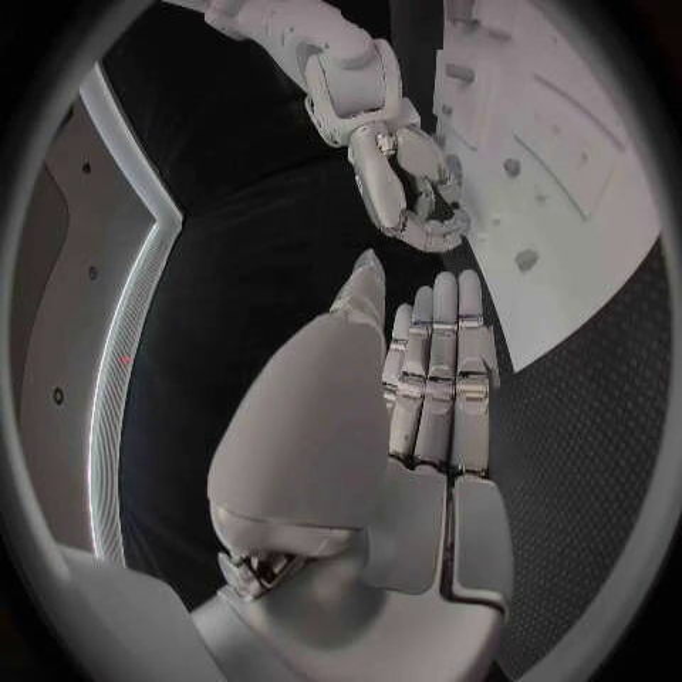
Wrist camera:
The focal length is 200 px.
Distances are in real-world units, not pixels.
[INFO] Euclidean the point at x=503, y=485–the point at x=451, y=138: 48.3 centimetres.
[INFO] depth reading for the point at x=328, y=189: 111.3 centimetres.
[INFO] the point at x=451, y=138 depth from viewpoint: 24.2 centimetres.
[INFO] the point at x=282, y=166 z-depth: 126.1 centimetres.
